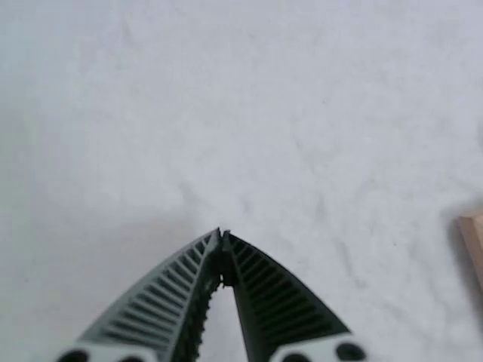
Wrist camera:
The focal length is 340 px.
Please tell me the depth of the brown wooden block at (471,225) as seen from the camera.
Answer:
13.3 centimetres
